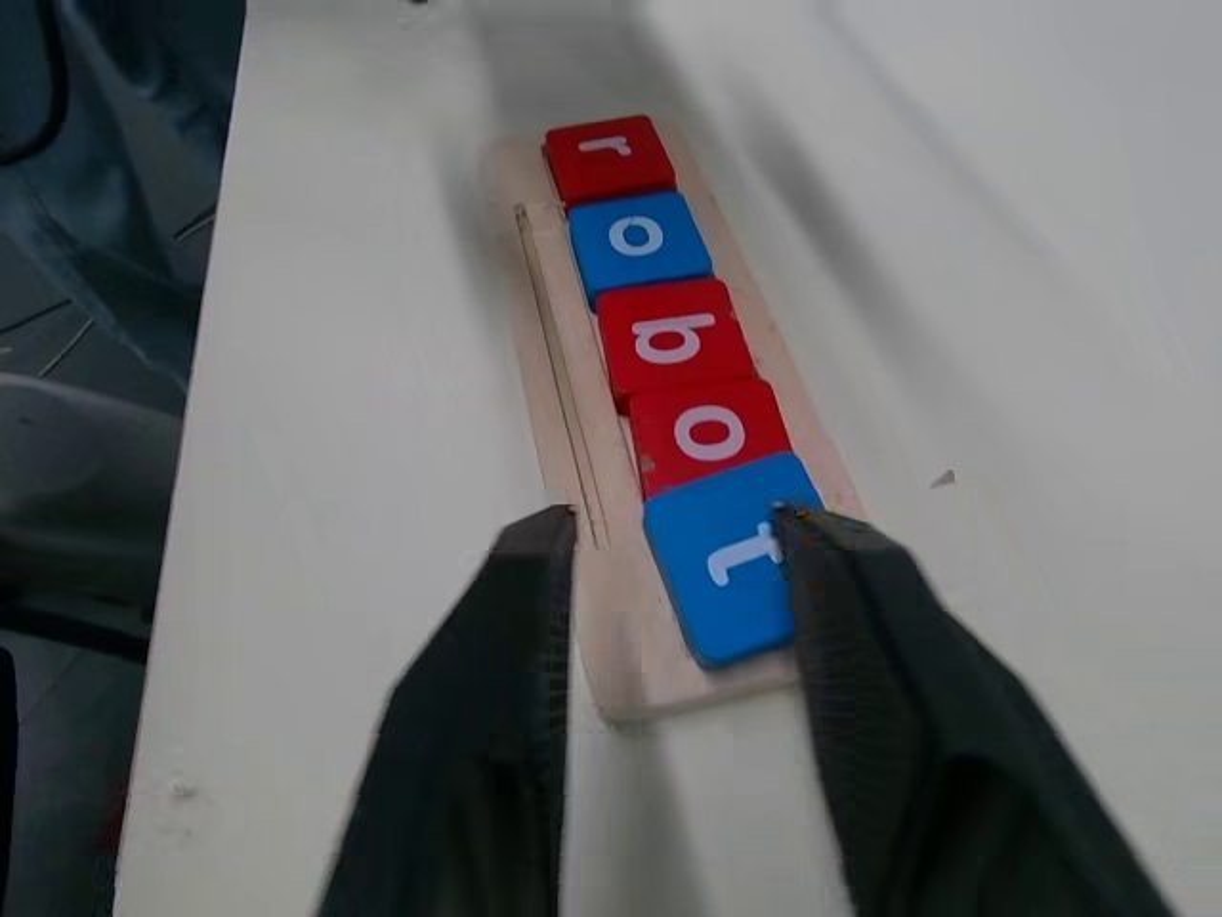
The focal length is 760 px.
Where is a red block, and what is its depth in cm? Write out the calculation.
Pixel: (673, 335)
Edge pixels: (606, 354), (735, 319)
Size in the image = √((735 - 606)² + (354 - 319)²) = 134 px
True size ≈ 3.1 cm
Depth = focal length × true size / size in the image = 760 × 3.1 / 134 = 17.6 cm
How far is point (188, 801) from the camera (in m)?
0.132
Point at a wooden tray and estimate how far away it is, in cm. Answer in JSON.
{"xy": [642, 673], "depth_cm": 13.9}
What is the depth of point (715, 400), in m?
0.162
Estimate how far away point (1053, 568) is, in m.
0.152
